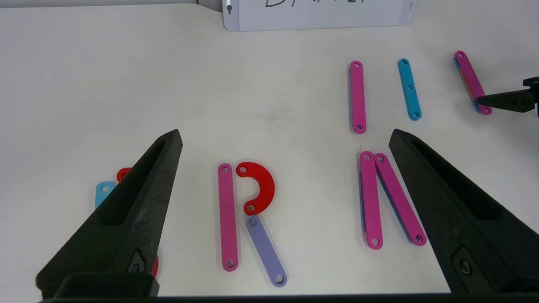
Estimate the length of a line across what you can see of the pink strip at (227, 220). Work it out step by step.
True size ~ 12.9 cm
Edge pixels: (225, 163), (230, 271)
Apparent size = sqrt((230 - 225)**2 + (271 - 163)**2) = 108 px
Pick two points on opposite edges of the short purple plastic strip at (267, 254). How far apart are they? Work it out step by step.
True size ~ 8.8 cm
Edge pixels: (249, 216), (282, 286)
Apparent size = sqrt((282 - 249)**2 + (286 - 216)**2) = 77 px
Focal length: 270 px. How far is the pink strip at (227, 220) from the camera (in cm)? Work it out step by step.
Distance from the camera = focal length * true size / apparent size = 270 * 12.9 / 108 = 32.2 cm
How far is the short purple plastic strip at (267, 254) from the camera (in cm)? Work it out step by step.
Distance from the camera = focal length * true size / apparent size = 270 * 8.8 / 77 = 30.9 cm
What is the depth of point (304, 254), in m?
0.33
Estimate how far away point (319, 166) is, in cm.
37.6
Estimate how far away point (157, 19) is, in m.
0.45
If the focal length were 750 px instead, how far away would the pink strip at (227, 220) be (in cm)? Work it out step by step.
Distance from the camera = focal length * true size / apparent size = 750 * 12.9 / 108 = 89.6 cm
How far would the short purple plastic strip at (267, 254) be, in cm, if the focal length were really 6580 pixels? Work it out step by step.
Distance from the camera = focal length * true size / apparent size = 6580 * 8.8 / 77 = 752.0 cm
